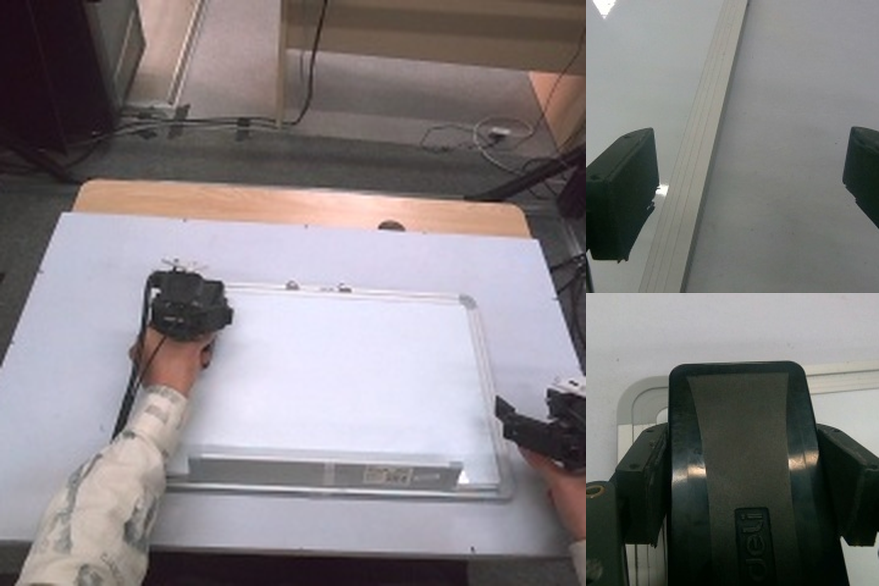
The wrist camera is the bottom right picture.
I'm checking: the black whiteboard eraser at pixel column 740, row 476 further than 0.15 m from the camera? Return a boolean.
false

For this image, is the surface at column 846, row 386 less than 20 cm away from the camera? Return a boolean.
true

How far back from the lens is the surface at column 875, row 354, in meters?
~0.166 m

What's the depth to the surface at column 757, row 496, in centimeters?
~7.4 cm

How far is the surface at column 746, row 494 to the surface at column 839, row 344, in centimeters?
~13.2 cm

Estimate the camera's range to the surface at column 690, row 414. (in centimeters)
~8.3 cm

